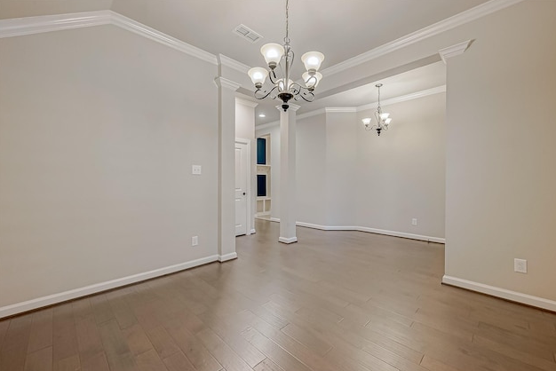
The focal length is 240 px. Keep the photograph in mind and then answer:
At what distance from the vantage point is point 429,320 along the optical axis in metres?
2.01

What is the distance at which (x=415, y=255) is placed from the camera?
3.82 metres

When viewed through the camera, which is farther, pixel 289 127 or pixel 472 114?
pixel 289 127

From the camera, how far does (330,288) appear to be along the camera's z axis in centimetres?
266

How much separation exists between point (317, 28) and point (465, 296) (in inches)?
131

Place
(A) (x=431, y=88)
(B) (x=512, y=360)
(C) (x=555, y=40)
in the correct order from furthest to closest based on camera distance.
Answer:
1. (A) (x=431, y=88)
2. (C) (x=555, y=40)
3. (B) (x=512, y=360)

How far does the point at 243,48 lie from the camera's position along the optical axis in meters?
3.19

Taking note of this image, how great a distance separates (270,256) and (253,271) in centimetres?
67

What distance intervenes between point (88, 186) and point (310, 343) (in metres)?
2.57

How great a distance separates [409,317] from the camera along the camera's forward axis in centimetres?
207

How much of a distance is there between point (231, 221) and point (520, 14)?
4.01 metres

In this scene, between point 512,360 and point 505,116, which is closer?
point 512,360

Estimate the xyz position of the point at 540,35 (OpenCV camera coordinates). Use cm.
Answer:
(243, -140, 218)

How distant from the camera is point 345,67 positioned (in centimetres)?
357

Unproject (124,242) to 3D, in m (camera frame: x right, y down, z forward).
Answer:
(-1.74, 0.65, 2.71)

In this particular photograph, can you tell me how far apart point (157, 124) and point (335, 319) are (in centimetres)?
288

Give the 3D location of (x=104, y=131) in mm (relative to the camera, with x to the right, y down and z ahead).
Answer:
(-1854, -574, 2551)

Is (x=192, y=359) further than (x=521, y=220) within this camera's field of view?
No

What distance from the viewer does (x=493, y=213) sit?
244 centimetres

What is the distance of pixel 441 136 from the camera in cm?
446

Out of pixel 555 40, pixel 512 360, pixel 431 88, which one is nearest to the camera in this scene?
pixel 512 360

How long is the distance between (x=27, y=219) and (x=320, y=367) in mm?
2743

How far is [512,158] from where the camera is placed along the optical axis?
232 cm
